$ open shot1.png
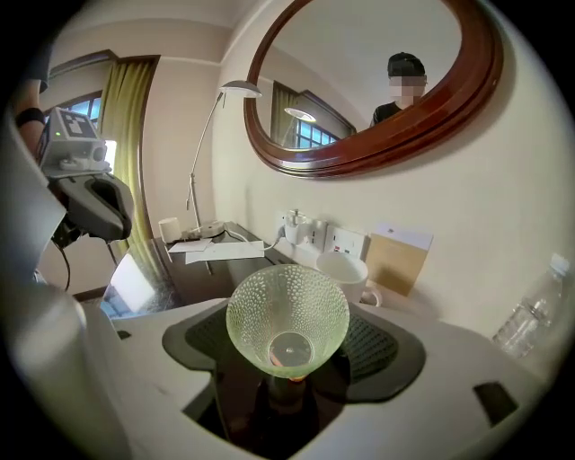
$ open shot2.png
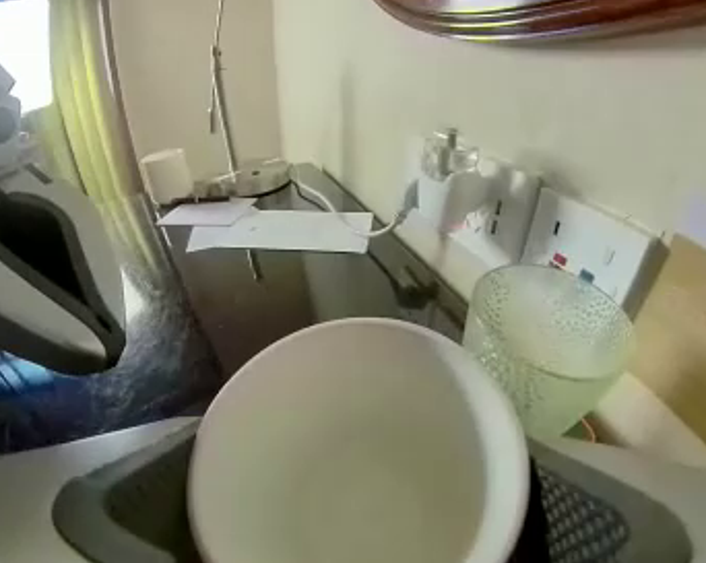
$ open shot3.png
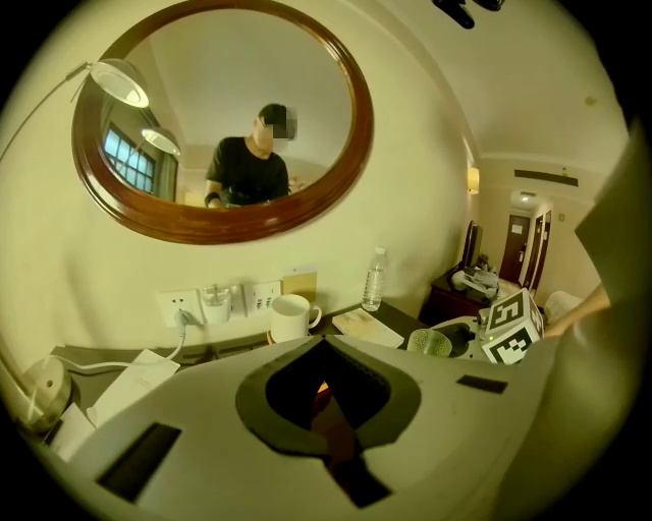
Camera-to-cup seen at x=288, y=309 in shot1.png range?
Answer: 8.8 cm.
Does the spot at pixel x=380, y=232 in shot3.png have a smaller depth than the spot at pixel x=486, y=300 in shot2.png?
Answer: No.
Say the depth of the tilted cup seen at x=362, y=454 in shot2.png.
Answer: 10.0 cm.
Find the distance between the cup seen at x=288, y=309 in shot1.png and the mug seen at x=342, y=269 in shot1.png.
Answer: 15.3 cm.
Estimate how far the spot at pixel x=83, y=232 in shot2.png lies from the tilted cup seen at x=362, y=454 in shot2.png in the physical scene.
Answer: 15.7 cm.
